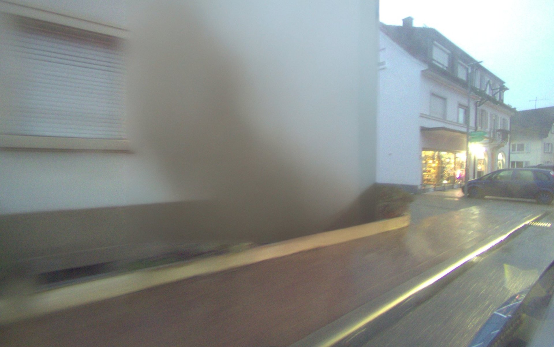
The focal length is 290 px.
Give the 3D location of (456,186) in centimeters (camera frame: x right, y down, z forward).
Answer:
(1281, 112, 2001)

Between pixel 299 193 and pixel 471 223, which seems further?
pixel 471 223

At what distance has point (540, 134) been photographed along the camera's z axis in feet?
127

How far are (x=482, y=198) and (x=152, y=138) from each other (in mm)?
15683

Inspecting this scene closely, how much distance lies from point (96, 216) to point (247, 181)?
2207 millimetres

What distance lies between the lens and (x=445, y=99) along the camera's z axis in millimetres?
18742

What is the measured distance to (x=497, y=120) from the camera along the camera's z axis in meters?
26.8

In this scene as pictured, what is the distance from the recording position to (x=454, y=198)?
1372cm

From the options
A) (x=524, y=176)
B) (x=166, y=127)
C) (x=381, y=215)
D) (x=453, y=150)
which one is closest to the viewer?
(x=166, y=127)

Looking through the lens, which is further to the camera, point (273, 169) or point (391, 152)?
point (391, 152)

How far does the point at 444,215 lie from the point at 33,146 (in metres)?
9.91

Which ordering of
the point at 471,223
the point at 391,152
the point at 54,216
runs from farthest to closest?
the point at 391,152 > the point at 471,223 > the point at 54,216

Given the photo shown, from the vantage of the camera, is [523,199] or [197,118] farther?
[523,199]

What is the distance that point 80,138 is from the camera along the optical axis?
11.4ft

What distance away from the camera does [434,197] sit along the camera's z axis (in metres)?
13.6

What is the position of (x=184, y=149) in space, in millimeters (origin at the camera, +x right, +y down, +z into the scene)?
(-1310, -292, 4221)

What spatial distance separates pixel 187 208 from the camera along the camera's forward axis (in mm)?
4025

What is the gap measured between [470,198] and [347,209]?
11.0m

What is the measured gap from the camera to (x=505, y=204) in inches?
475

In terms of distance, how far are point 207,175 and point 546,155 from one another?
5149cm

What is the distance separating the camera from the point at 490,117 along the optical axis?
81.2 feet

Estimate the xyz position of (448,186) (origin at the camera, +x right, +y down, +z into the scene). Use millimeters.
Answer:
(11603, 1041, 18931)

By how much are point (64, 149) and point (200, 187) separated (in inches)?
69.2
